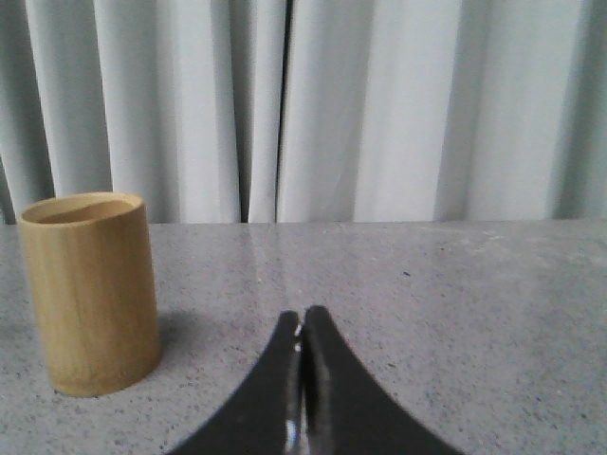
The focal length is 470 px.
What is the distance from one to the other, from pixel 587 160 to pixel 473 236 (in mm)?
234

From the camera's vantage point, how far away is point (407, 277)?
511mm

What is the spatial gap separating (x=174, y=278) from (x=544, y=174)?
0.54 metres

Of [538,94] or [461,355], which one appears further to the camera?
[538,94]

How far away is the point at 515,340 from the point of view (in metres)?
0.39

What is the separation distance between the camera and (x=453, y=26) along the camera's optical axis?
61.7 cm

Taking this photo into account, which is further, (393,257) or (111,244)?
(393,257)

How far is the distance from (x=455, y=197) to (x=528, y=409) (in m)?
0.45

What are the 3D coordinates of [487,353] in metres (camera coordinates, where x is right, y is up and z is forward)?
(0.147, -0.108, 0.371)

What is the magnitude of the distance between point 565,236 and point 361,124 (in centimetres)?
31.7

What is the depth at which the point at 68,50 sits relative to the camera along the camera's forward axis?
0.66 meters

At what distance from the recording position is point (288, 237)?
0.64 metres

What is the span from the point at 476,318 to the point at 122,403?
0.30m

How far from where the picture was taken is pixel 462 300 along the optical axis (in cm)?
45.6

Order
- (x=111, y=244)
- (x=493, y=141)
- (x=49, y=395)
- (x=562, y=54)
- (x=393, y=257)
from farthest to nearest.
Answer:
(x=493, y=141) → (x=562, y=54) → (x=393, y=257) → (x=49, y=395) → (x=111, y=244)

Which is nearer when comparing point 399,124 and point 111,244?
point 111,244

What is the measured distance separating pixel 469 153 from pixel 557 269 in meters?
0.24

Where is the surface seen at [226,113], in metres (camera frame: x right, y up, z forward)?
(-0.105, 0.146, 0.661)

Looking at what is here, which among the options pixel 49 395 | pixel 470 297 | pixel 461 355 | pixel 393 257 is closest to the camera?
pixel 49 395

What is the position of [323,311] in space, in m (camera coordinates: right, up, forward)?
(0.006, -0.023, 0.112)

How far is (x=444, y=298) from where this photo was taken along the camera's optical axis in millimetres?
461

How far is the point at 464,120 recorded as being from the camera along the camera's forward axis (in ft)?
2.23

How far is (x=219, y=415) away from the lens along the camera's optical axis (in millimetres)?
71
